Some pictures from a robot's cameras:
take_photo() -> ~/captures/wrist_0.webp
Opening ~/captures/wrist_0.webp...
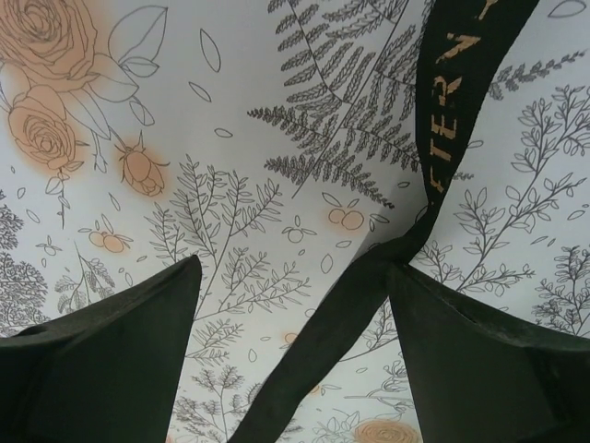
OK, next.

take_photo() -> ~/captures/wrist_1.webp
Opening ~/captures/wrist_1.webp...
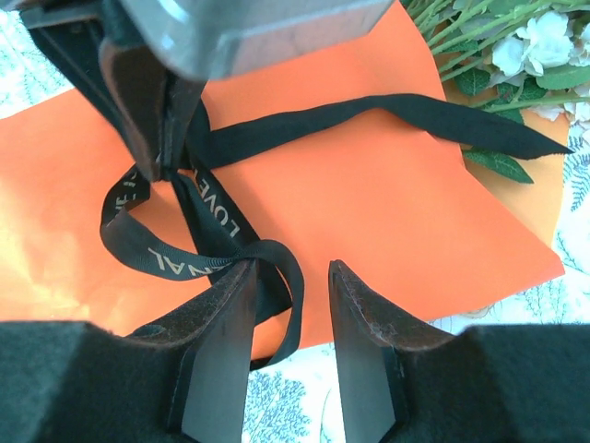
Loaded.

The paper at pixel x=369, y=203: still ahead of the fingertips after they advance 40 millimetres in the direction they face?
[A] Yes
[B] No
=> [A] Yes
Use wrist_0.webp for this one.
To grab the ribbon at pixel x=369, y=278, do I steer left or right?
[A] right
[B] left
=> [A] right
